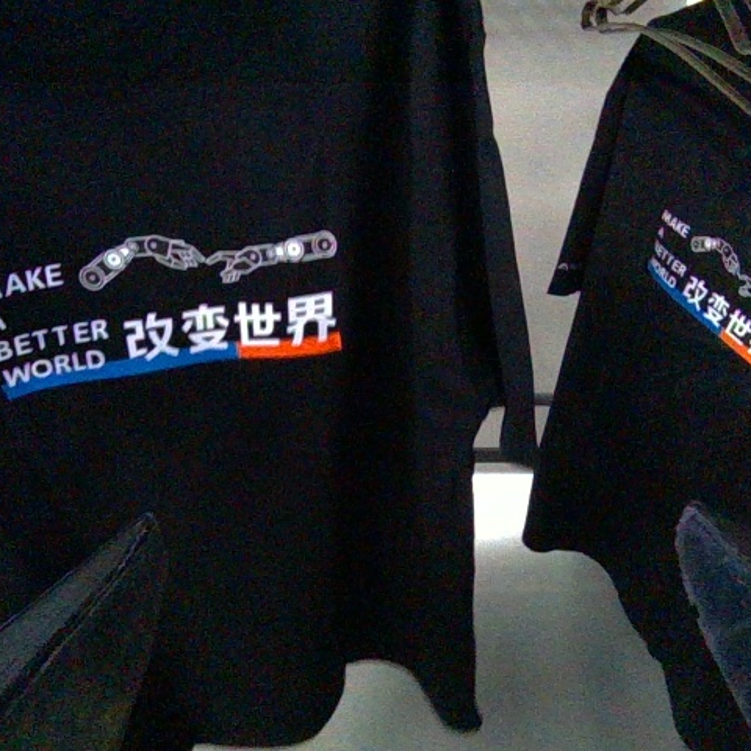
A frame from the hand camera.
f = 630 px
lateral gap from the fingertips to the clothes at x=168, y=190	4.8in left
forward gap from the fingertips along the tool axis to the clothes at x=168, y=190	12.0in
